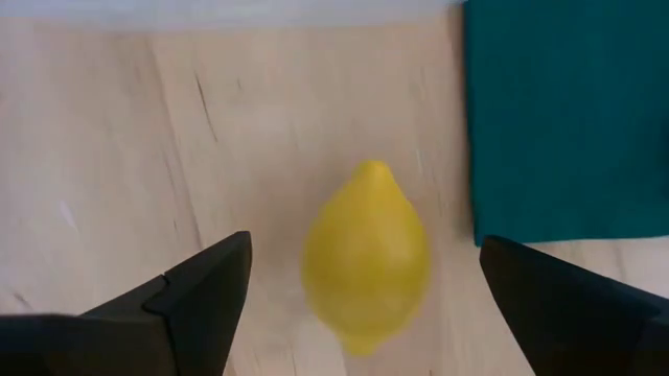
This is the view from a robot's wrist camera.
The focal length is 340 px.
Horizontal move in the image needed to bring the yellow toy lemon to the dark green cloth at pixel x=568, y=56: right.
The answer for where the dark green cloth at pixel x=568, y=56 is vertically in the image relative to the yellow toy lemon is up.
